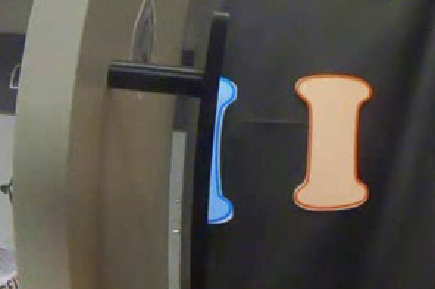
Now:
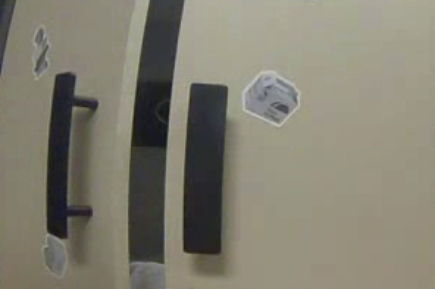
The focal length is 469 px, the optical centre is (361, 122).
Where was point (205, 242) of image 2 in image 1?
moved
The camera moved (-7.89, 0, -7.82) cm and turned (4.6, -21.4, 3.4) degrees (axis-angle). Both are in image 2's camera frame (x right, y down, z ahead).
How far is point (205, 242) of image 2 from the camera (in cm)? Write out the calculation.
Match in image 1: it moved, so can't triangulate
Depth ≈ 31.0 cm
